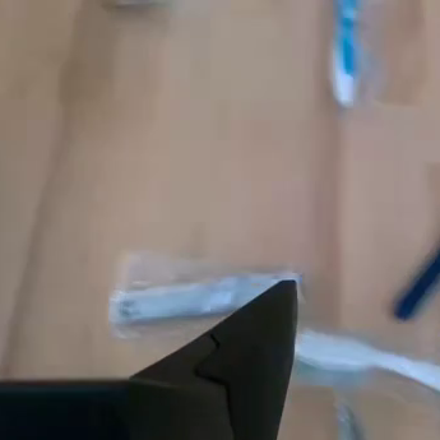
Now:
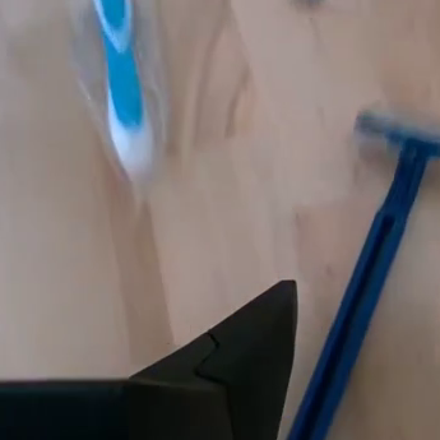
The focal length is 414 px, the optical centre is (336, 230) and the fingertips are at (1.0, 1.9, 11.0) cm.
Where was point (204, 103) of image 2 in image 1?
[392, 75]
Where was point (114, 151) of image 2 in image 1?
[332, 84]
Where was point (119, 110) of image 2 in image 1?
[343, 60]
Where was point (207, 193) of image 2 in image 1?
[383, 133]
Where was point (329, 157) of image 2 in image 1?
out of view
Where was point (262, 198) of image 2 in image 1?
[415, 149]
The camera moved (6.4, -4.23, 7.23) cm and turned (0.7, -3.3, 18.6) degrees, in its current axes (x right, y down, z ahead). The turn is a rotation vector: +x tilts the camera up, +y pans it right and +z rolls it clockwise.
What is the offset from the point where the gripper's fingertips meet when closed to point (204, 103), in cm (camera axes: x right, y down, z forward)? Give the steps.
In image 1: (392, 75)
Lens distortion: small
Without the rotation = (392, 75) rotated by (-0.7, 3.3, -18.6) degrees = (364, 66)
Disparity in x = 364 - 204 = 160 px
Pixels from centre = 364 - 336 = 28 px
Depth = (focal length * move right - pixels from centre * move ahead) / disparity = (414 * 6.4 - 28 * 7.23) / 160 = (2649.6 - 202.44) / 160 = 2447.16 / 160 = 15.3 cm
Right of the camera = (x - centre x) * depth / focal length = (204 - 336) * 15.3 / 414 = -4.9 cm
Down from the camera = (y - centre y) * depth / focal length = (103 - 230) * 15.3 / 414 = -4.7 cm
From the fingertips = (right, down, depth) - fingertips = (-4.9, -4.7, 15.3) - (1.0, 1.9, 11.0) = (-5.9, -6.6, 4.3) cm
Between the fingers? no
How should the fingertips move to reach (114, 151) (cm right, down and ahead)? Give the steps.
In image 1: (332, 84)
Lens distortion: small
Without the rotation = (332, 84) rotated by (-0.7, 3.3, -18.6) degrees = (310, 95)
Disparity in x = 310 - 114 = 196 px
Pixels from centre = 310 - 336 = -26 px
Depth = (focal length * move right - pixels from centre * move ahead) / disparity = (414 * 6.4 - (-26) * 7.23) / 196 = (2649.6 - (-187.98)) / 196 = 2837.58 / 196 = 14.5 cm
Right of the camera = (x - centre x) * depth / focal length = (114 - 336) * 14.5 / 414 = -7.8 cm
Down from the camera = (y - centre y) * depth / focal length = (151 - 230) * 14.5 / 414 = -2.8 cm
From the fingertips = (right, down, depth) - fingertips = (-7.8, -2.8, 14.5) - (1.0, 1.9, 11.0) = (-8.8, -4.7, 3.5) cm
Between the fingers? no
